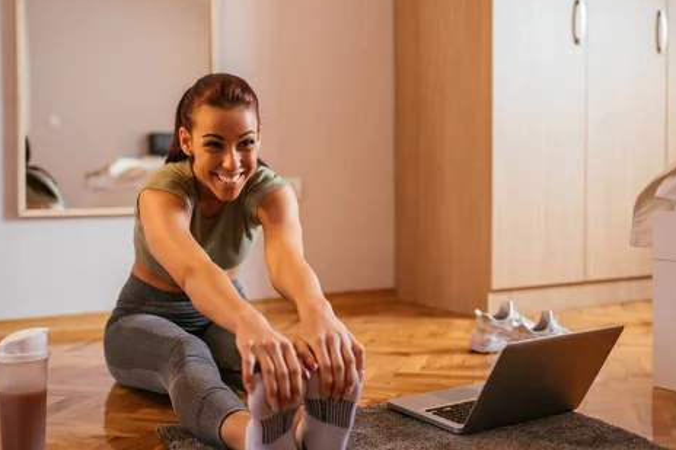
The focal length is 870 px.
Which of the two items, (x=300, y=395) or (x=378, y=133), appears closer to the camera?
(x=300, y=395)

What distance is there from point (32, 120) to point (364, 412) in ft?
5.61

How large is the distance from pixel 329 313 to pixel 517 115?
2083 mm

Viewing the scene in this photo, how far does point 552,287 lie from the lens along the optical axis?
3.43m

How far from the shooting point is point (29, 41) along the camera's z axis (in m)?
2.93

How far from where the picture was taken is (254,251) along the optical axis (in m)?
3.36

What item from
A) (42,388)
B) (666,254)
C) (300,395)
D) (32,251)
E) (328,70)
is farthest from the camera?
(328,70)

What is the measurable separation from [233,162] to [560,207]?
208 cm

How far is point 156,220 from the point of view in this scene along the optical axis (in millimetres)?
1594

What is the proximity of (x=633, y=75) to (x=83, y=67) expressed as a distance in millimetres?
2169

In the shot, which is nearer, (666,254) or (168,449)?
(168,449)

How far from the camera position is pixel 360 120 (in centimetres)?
360

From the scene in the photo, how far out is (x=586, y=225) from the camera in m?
3.47

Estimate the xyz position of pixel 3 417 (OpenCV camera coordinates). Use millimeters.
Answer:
(-595, 342, 1541)

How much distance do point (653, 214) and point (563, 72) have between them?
4.37 feet

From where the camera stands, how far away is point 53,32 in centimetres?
296

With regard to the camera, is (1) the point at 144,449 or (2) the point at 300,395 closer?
(2) the point at 300,395

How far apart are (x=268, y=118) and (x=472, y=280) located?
1008 millimetres

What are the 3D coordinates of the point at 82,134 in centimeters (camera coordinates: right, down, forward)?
(-89, -32, 300)

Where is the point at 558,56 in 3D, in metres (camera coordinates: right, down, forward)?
(0.86, -0.66, 3.37)

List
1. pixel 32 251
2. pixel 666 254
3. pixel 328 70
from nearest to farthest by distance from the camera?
1. pixel 666 254
2. pixel 32 251
3. pixel 328 70

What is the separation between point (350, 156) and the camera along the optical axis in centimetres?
359

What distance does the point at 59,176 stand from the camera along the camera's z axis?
9.78 ft
